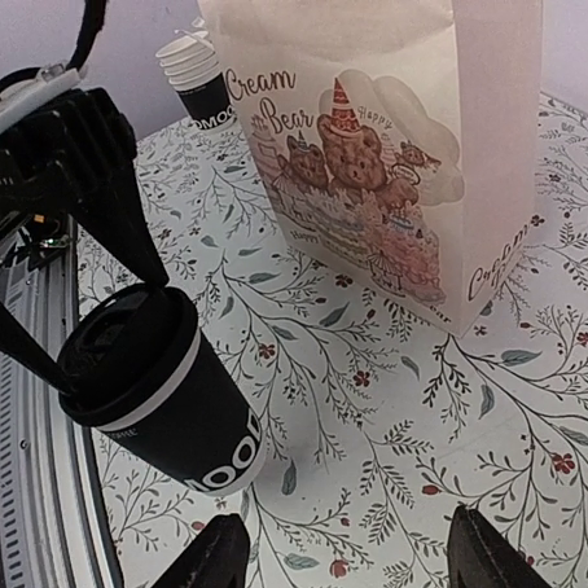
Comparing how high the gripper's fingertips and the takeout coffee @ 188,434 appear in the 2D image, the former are lower.
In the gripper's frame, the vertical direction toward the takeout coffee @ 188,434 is down.
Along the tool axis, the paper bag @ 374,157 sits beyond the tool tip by 213 mm.
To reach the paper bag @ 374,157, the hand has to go right.
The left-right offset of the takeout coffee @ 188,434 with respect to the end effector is 76 mm left.
